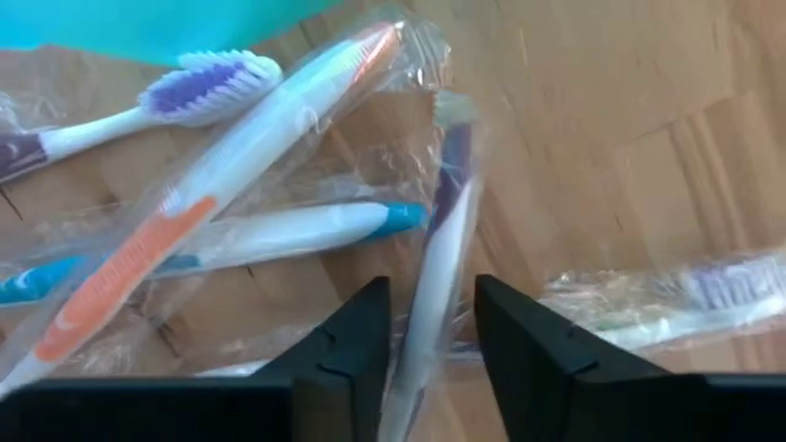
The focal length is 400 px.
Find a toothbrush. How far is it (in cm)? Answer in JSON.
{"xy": [258, 140], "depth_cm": 9.4}
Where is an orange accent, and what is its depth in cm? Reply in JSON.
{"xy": [102, 294], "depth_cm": 9.6}
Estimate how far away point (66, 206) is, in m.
0.108
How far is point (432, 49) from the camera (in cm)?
10.7
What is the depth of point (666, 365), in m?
0.120
